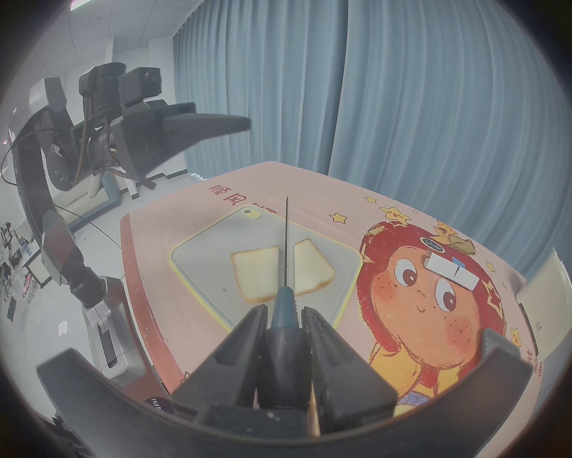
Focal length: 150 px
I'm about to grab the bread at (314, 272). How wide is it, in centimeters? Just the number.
5.2
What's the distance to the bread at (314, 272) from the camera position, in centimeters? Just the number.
19.9
